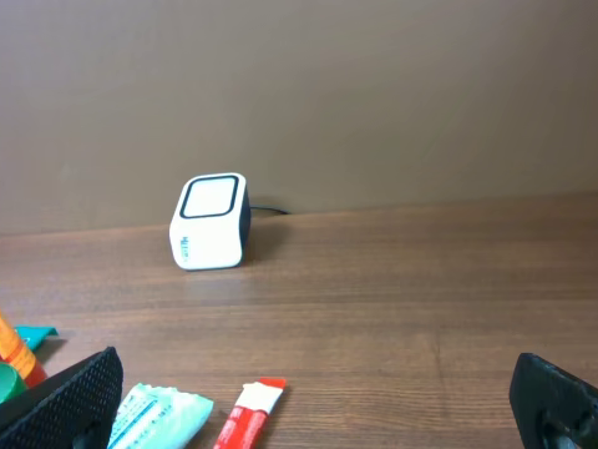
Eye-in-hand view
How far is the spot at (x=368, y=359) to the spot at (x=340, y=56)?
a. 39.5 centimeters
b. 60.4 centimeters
a. 39.5 centimeters
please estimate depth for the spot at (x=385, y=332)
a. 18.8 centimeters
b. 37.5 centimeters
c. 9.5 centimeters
b. 37.5 centimeters
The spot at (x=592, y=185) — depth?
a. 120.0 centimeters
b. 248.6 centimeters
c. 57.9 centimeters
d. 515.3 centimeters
c. 57.9 centimeters
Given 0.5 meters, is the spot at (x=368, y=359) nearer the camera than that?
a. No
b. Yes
b. Yes
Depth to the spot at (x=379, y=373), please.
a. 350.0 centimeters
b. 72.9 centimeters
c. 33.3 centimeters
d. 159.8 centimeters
c. 33.3 centimeters
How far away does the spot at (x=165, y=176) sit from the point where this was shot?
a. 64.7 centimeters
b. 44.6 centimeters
a. 64.7 centimeters
